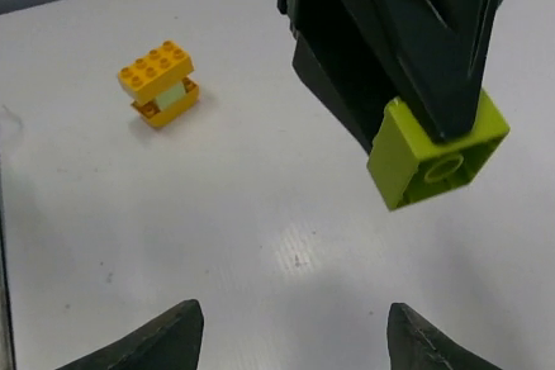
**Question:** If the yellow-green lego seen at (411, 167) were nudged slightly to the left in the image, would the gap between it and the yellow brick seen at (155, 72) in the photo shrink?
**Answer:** Yes.

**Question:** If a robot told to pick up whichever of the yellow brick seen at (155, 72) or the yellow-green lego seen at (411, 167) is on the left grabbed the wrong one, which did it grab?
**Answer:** The yellow-green lego.

